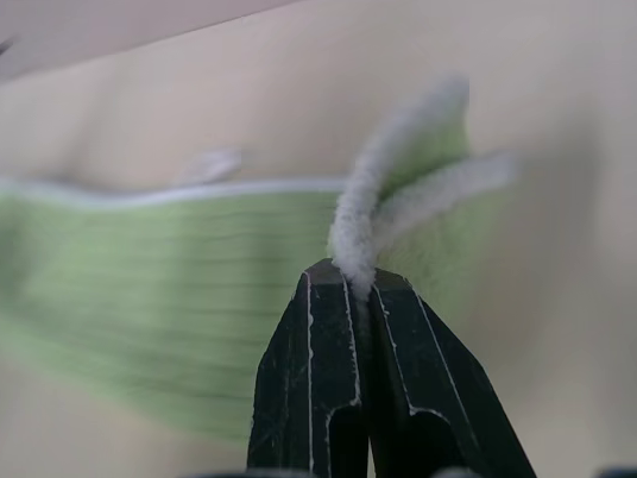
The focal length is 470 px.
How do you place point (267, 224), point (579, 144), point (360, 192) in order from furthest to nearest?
point (267, 224) → point (579, 144) → point (360, 192)

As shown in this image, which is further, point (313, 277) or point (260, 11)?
point (260, 11)

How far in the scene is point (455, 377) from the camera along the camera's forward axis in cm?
6.4

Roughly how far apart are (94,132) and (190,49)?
92mm

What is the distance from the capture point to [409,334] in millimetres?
69

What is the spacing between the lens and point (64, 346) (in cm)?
25.1

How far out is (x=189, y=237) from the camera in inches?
9.27

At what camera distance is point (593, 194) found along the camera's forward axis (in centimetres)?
16.2

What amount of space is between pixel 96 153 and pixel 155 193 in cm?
8.4

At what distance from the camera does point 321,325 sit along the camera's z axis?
0.068 m

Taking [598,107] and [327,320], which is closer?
[327,320]

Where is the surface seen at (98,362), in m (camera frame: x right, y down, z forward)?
(-0.110, 0.061, 0.233)

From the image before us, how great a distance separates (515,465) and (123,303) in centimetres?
22.3

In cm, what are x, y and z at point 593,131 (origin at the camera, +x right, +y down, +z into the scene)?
(10.1, -4.0, 17.3)

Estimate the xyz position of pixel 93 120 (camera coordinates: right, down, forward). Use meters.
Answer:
(-0.167, -0.088, 0.343)

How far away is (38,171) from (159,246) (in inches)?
6.78

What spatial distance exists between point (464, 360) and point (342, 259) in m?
0.028

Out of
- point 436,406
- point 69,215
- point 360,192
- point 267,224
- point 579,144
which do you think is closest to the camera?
point 436,406

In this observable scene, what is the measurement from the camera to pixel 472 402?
0.204 feet

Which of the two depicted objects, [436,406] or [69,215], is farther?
[69,215]

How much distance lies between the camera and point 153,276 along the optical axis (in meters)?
0.238

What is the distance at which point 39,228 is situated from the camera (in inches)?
11.79

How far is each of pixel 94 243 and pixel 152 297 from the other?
0.065m
